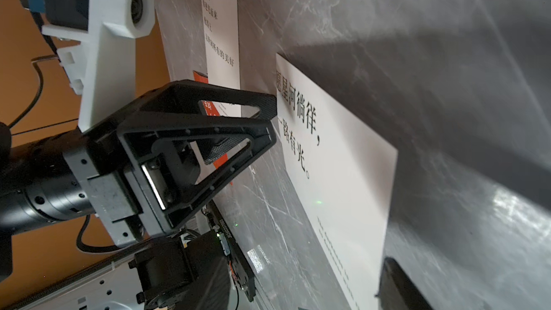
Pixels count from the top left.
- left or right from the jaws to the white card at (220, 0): left
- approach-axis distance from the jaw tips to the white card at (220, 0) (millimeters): 211
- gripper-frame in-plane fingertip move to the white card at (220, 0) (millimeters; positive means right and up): -78, 58
